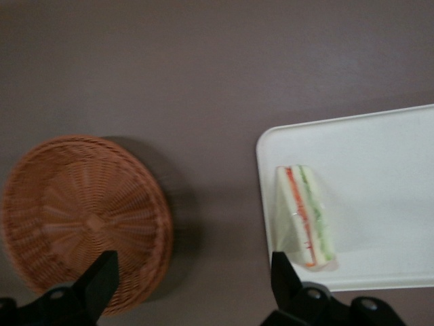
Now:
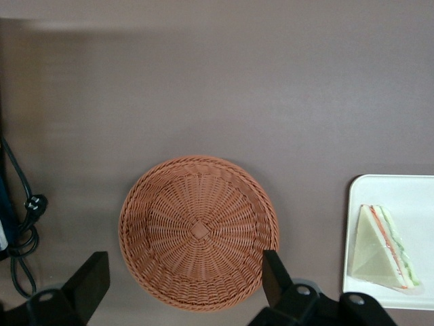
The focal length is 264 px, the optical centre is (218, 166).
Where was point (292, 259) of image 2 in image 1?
[207, 243]
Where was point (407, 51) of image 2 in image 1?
out of view
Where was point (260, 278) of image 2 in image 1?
[159, 271]
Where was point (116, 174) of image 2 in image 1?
[5, 173]
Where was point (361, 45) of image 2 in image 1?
out of view
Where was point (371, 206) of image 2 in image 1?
[288, 167]
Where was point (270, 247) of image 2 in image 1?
[162, 232]
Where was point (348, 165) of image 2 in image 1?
[251, 120]
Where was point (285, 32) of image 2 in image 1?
out of view
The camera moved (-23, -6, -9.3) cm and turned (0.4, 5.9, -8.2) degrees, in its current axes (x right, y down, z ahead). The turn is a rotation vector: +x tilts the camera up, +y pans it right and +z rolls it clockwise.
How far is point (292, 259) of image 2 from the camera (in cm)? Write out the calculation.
Same point in image 1: (207, 243)
Lens distortion: small
With the camera's turn undone = (207, 243) rotated by (-0.4, -5.9, 8.2) degrees = (168, 242)
Parallax in x = 168 − 292 = -124 px
Pixels from centre = 168 − 218 = -50 px
Depth = (focal length × move right − pixels from centre × move ahead) ÷ parallax = (264 × (-23) − (-50) × (-9.3)) ÷ (-124) = (-6072 − 465) ÷ (-124) = -6537 ÷ (-124) = 52.7 cm
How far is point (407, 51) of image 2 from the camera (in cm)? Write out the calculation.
Same point in image 1: out of view, so can't triangulate
Estimated depth ≈ 47.3 cm
